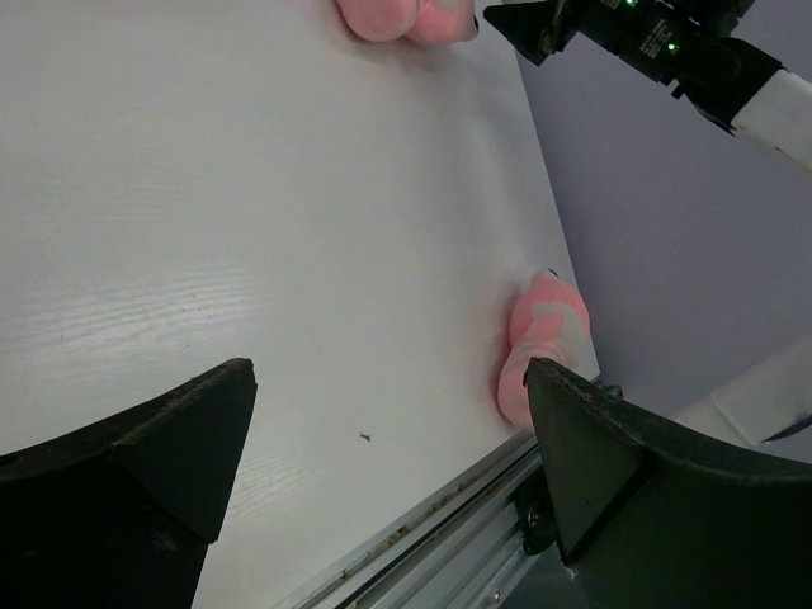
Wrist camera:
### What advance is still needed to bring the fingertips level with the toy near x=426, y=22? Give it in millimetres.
441 millimetres.

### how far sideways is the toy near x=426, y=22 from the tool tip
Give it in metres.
Right by 0.024 metres.

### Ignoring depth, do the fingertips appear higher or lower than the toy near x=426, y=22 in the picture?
Lower.

